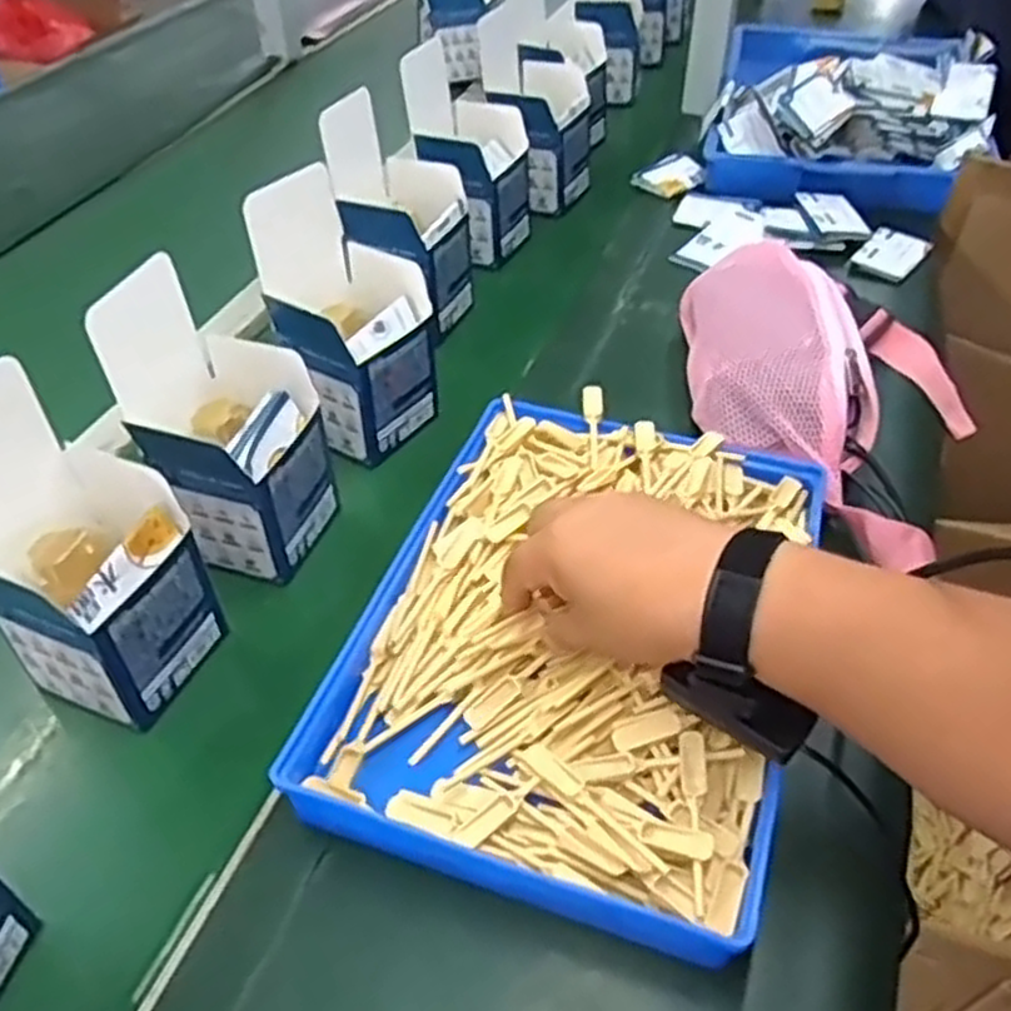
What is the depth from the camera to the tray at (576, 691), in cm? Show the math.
Opposite edges: (268, 769), (757, 931)
Actual size across the view ~ 29.4 cm
Apparent size = sqrt((757 - 268)**2 + (931 - 769)**2) = 515 px
Focal length ~ 910 px
Depth = focal length * actual size / apparent size = 910 * 29.4 / 515 = 51.9 cm
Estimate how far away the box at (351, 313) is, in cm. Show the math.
Opposite edges: (286, 176), (412, 437)
Actual size across the view ~ 20.7 cm
Apparent size = sqrt((412 - 286)**2 + (437 - 176)**2) = 290 px
Depth = focal length * actual size / apparent size = 910 * 20.7 / 290 = 65.0 cm
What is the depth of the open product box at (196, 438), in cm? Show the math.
Opposite edges: (134, 269), (307, 555)
Actual size across the view ~ 20.6 cm
Apparent size = sqrt((307 - 134)**2 + (555 - 269)**2) = 334 px
Depth = focal length * actual size / apparent size = 910 * 20.6 / 334 = 56.1 cm
